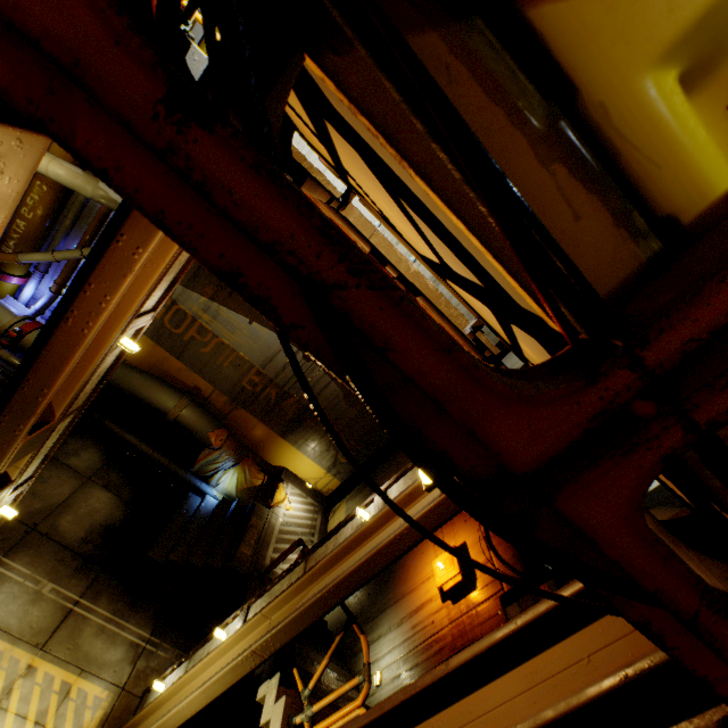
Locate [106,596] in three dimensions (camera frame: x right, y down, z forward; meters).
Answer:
(-4.99, 4.51, 7.05)

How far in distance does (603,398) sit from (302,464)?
11877mm

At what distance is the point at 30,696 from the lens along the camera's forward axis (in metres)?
5.52

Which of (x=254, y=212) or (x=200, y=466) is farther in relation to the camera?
(x=200, y=466)

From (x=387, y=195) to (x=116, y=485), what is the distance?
33.3ft

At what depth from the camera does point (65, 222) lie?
30.5 feet

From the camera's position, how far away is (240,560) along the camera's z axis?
8266mm

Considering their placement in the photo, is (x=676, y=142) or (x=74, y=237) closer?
(x=676, y=142)

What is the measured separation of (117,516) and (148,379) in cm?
337

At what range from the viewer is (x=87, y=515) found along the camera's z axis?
25.7 ft

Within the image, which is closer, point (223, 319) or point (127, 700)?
point (127, 700)

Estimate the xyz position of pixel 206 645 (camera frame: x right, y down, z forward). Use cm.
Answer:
(-254, 454, 588)

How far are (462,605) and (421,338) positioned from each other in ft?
22.1

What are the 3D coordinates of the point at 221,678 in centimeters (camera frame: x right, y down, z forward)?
(-177, 389, 450)

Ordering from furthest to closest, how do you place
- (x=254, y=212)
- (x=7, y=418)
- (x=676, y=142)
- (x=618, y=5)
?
(x=7, y=418), (x=676, y=142), (x=618, y=5), (x=254, y=212)

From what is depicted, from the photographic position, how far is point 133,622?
7.07 meters

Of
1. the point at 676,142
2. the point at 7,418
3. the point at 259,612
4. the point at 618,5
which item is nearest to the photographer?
the point at 618,5

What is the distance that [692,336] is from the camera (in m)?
0.58

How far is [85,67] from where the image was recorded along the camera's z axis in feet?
1.51

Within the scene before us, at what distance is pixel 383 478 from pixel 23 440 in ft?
27.8

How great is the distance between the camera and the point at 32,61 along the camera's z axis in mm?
506

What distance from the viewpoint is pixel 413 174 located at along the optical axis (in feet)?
2.17

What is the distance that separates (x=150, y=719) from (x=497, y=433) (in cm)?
791
